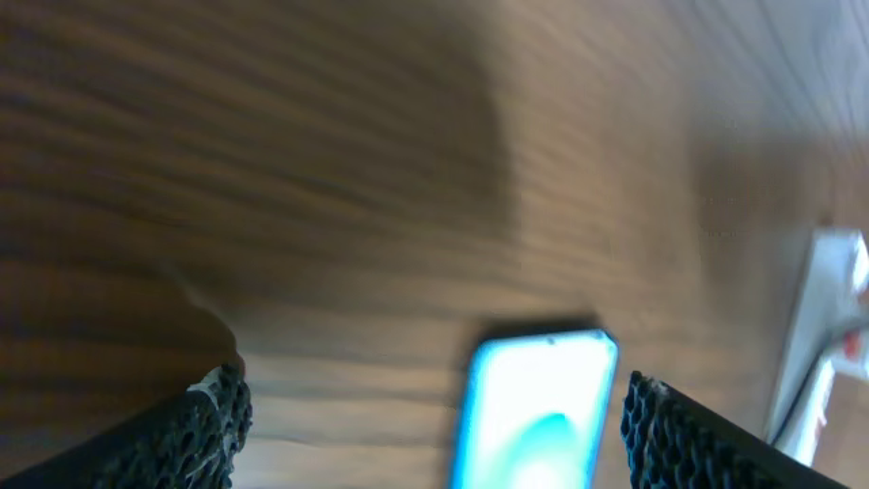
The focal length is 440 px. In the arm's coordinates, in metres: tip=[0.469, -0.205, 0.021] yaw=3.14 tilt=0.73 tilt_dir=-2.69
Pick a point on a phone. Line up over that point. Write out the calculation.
Phone: at (532, 416)
Spot straight below the gripper: (367, 357)
Error right in the image ≈ 0.060 m
Error up in the image ≈ -0.035 m
Image right, in the arm's axes = (cos(yaw), sin(yaw)) = (cos(3.14), sin(3.14)) = (-1.000, 0.002)
Image up, in the arm's axes = (-sin(yaw), cos(yaw)) = (-0.002, -1.000)
Move = error right · image right + error up · image up = 0.060 · (-1.000, 0.002) + (-0.035) · (-0.002, -1.000) = (-0.060, 0.035) m
Goal = tip + move = (0.469, -0.205) + (-0.060, 0.035) = (0.409, -0.170) m
Distance to move = √((-0.060)² + 0.035²) = 0.069 m
Lined up to begin with (within 0.02 m)? 0.069 ≥ 0.02, so no
